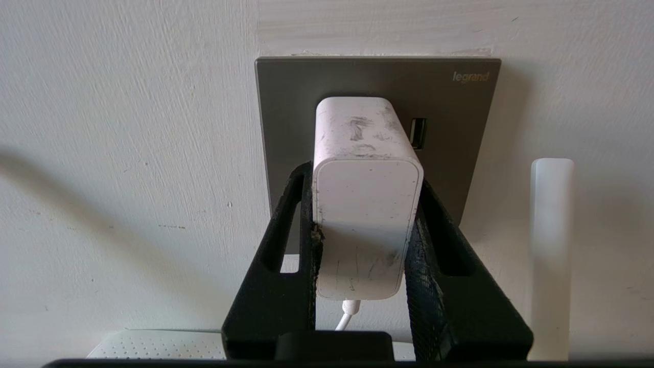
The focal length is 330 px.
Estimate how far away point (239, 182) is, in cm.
14.7
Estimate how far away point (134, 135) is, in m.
0.137
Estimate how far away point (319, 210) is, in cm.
9.7
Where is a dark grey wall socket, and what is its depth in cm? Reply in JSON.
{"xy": [377, 81], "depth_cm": 11.8}
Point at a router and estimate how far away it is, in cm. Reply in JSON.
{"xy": [153, 345], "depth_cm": 19.0}
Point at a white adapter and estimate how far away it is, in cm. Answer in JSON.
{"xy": [367, 204], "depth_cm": 9.6}
